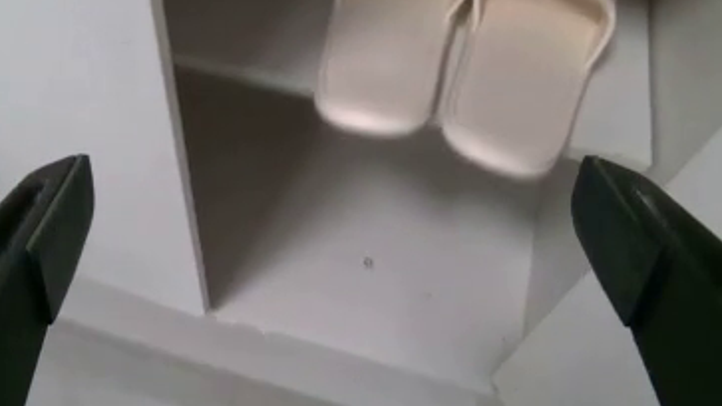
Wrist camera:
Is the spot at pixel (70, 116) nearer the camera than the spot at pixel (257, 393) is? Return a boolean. true
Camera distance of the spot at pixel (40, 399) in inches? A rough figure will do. 25 inches
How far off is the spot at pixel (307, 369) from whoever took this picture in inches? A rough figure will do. 26 inches
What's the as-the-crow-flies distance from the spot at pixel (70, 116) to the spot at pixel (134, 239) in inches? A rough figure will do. 5 inches
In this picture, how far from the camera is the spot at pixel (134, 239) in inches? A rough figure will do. 18 inches
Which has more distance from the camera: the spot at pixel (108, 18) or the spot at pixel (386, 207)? the spot at pixel (386, 207)
